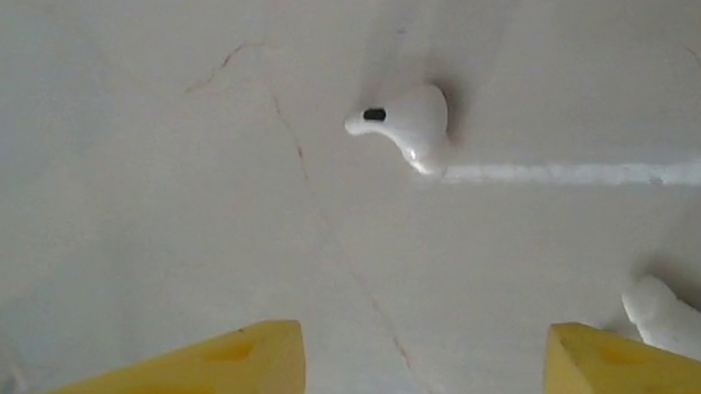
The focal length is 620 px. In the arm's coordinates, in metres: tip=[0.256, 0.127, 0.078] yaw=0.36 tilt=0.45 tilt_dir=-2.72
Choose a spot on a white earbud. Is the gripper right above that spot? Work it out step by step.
White earbud: pixel (410, 120)
Going straight down, the gripper lands at: (547, 151)
Offset right in the image ≈ -0.030 m
Offset up in the image ≈ 0.007 m
Image right, in the arm's axes = (cos(yaw), sin(yaw)) = (cos(0.36), sin(0.36)) = (0.936, 0.352)
Image up, in the arm's axes = (-sin(yaw), cos(yaw)) = (-0.352, 0.936)
Move = offset right * image right + offset up * image up = -0.030 * (0.936, 0.352) + 0.007 * (-0.352, 0.936) = (-0.031, -0.004) m
Target = tip + move = (0.256, 0.127) + (-0.031, -0.004) = (0.225, 0.123) m
Length of the move = sqrt((-0.031)^2 + (-0.004)^2) = 0.031 m
Lined up (within 0.02 m)? 0.031 >= 0.02, so no
